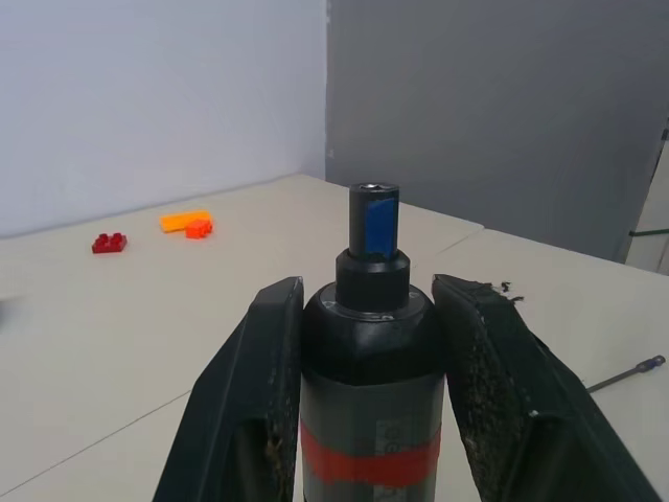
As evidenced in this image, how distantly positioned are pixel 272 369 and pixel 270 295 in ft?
0.074

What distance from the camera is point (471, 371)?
74 mm

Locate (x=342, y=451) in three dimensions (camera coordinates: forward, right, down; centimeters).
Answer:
(8.6, 0.2, 4.2)

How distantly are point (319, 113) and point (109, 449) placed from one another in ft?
2.311

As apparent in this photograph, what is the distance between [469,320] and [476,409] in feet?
0.051

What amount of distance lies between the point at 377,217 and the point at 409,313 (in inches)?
0.83

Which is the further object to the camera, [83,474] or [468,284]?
[83,474]

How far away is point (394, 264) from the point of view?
0.277 ft

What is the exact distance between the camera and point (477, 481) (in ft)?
0.245

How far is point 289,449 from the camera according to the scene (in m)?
0.068

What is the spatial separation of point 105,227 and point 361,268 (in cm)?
56.5

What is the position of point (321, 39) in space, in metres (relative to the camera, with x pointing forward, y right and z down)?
(0.763, -0.025, -0.400)

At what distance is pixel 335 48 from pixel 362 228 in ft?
2.555

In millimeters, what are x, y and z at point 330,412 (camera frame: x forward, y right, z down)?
(86, -1, 33)

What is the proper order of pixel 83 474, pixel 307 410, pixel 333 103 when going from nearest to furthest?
pixel 307 410, pixel 83 474, pixel 333 103

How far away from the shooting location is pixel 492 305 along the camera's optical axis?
0.075 metres

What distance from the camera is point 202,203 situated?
657mm

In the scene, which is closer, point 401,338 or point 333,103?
point 401,338

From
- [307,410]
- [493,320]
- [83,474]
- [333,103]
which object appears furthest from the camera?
[333,103]

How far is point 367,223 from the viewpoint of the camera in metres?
0.082

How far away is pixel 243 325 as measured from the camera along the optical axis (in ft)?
0.242

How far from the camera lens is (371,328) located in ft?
0.268

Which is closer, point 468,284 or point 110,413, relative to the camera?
point 468,284
